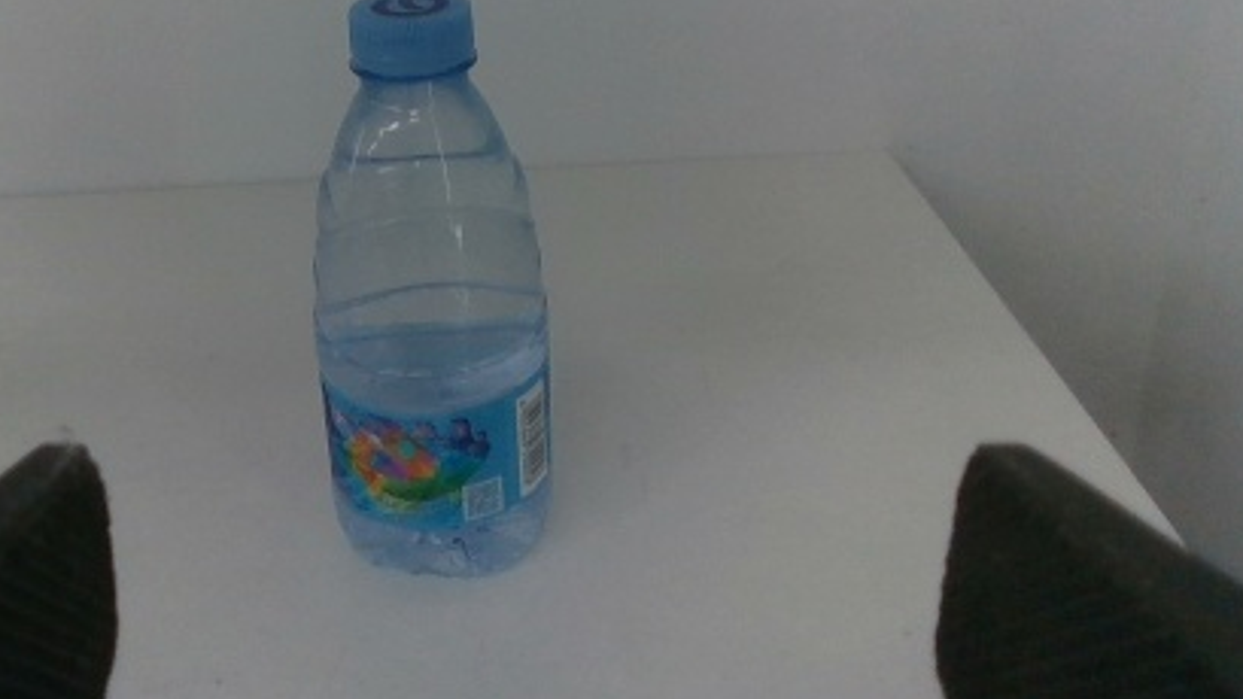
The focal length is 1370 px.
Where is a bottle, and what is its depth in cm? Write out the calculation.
Location: (433, 317)
Edges: (318, 289), (540, 276)
Size in the image = √((540 − 318)² + (289 − 276)²) = 222 px
Physical size ≈ 6.1 cm
Depth = focal length × physical size / size in the image = 1370 × 6.1 / 222 = 37.6 cm
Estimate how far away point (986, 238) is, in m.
0.691
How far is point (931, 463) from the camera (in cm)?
44.8
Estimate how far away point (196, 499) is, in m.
0.440
